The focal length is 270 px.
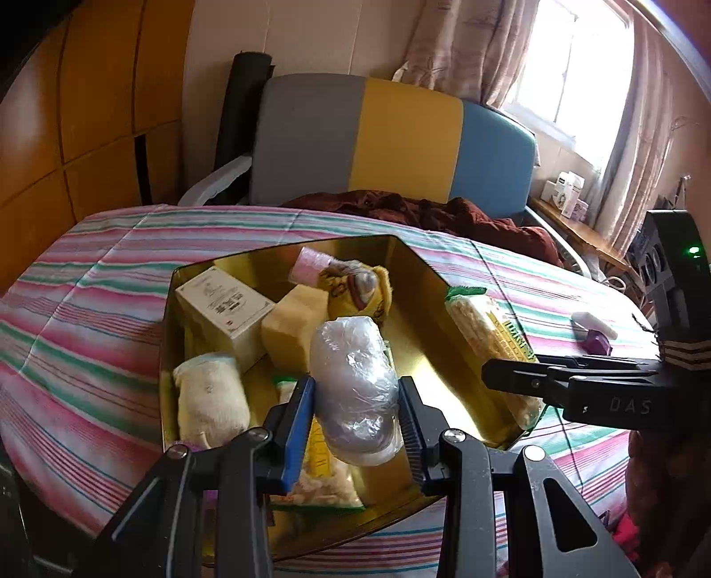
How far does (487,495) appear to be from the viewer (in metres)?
0.050

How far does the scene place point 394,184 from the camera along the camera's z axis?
0.921m

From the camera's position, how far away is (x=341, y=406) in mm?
111

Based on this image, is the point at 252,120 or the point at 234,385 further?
the point at 252,120

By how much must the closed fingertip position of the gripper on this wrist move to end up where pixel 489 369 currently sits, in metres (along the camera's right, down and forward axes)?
(0.081, 0.000, 0.017)

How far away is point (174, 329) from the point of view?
0.218m

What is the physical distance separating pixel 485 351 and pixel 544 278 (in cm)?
47.0

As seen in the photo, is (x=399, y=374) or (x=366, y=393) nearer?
(x=366, y=393)

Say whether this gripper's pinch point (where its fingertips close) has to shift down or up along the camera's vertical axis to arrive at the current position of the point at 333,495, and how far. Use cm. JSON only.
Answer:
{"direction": "down", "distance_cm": 8.3}

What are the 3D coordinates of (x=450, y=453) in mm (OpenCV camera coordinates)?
(29, 43, 72)

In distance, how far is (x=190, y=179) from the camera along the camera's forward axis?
3.714 feet

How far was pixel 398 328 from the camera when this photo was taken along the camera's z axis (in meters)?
0.300

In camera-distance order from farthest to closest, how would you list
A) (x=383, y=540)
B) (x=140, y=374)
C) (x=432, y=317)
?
(x=432, y=317) → (x=140, y=374) → (x=383, y=540)

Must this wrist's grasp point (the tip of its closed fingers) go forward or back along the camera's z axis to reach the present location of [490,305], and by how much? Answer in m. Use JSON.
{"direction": "forward", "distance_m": 0.042}

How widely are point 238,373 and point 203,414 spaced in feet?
0.168

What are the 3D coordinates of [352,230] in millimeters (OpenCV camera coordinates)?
(-3, -138, 454)

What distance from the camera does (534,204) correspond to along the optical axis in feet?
3.618

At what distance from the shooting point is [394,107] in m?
0.776

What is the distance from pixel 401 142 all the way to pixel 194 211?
2.440ft

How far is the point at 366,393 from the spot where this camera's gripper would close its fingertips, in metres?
0.020

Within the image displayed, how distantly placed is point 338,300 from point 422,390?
0.379 ft

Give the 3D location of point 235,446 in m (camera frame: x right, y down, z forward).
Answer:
(-0.035, 0.040, 0.070)

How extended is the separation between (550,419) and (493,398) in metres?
0.085

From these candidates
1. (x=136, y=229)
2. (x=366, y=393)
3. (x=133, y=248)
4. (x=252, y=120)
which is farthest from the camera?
(x=252, y=120)

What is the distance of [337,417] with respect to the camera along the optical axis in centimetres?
11.0

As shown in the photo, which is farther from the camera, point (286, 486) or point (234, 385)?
point (234, 385)

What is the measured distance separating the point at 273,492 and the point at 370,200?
0.716 meters
